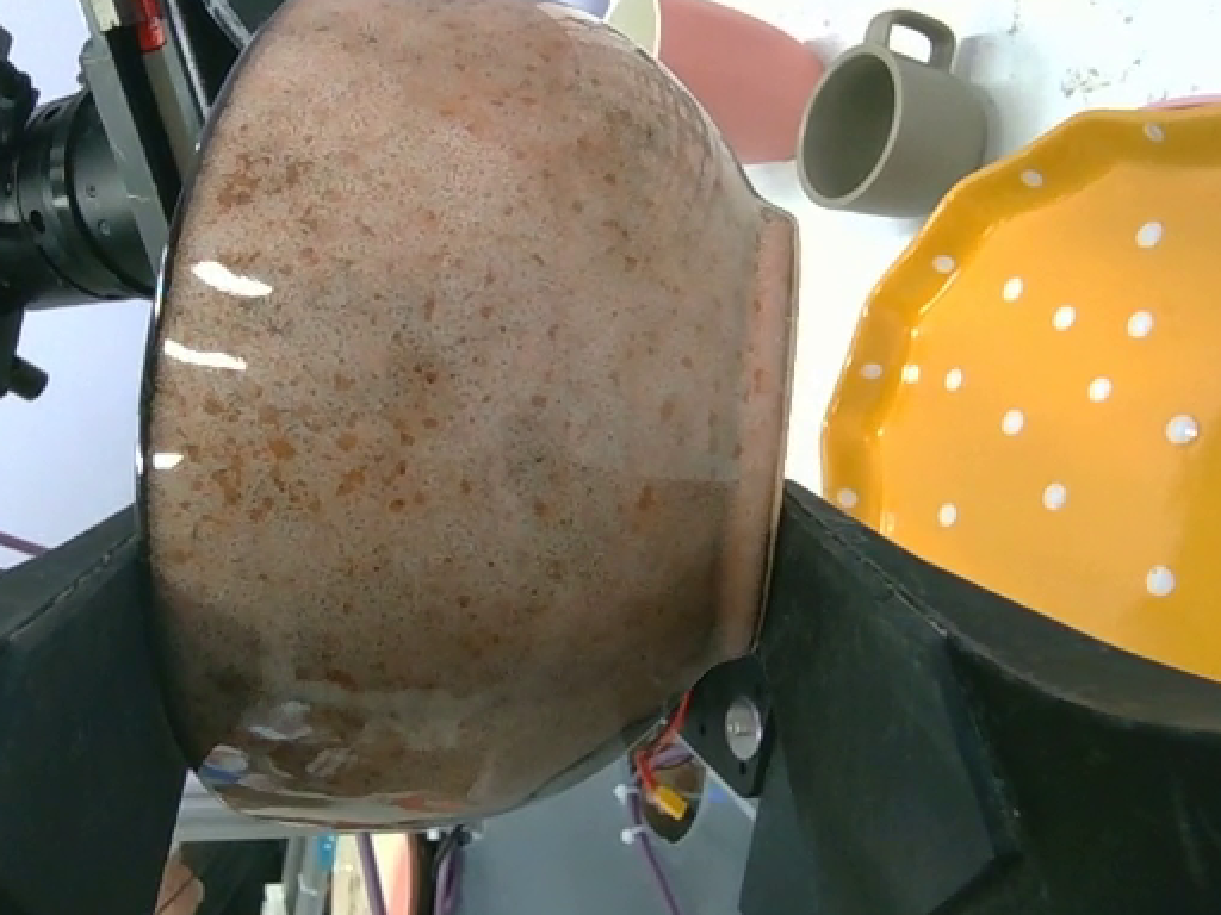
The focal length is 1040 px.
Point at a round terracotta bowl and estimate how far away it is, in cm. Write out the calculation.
Position in the image: (470, 346)
Opposite edges: (145, 375), (784, 436)
Span in the image = sqrt((784 - 145)**2 + (436 - 375)**2) = 642 px
Actual span ~ 7.2 cm
Distance from the camera = focal length * actual span / span in the image = 1040 * 7.2 / 642 = 11.7 cm
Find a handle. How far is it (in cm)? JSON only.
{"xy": [943, 41], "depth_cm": 42.6}
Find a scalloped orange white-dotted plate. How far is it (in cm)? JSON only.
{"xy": [1138, 430], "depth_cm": 28.4}
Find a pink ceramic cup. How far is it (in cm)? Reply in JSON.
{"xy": [745, 67], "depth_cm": 50.5}
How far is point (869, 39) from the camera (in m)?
0.421
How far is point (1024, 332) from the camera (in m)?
0.330
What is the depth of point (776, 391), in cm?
12.2
